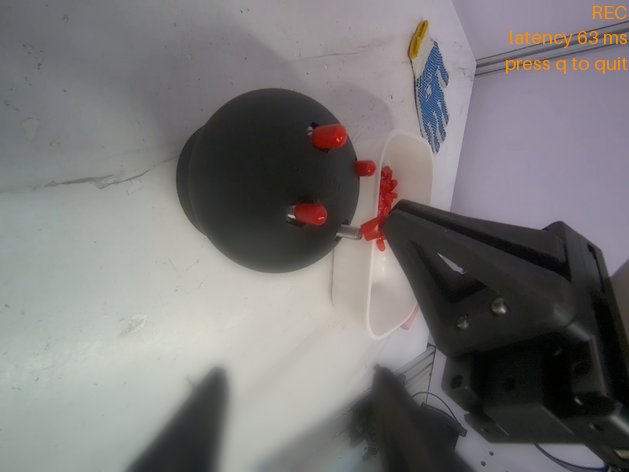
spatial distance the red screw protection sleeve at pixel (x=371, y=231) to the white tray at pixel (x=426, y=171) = 0.287 m
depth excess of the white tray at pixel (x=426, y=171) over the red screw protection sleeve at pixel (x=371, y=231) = 0.240 m
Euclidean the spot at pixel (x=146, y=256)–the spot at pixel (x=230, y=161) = 0.108 m
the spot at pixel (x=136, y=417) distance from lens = 0.202 m
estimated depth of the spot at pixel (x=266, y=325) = 0.288 m
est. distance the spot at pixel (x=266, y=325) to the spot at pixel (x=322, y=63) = 0.278 m
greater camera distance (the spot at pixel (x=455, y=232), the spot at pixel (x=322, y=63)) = the spot at pixel (x=322, y=63)
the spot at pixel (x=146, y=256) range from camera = 0.191 m
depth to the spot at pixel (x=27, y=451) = 0.157 m
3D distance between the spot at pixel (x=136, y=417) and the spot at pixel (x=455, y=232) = 0.256 m
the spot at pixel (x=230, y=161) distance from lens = 0.138 m
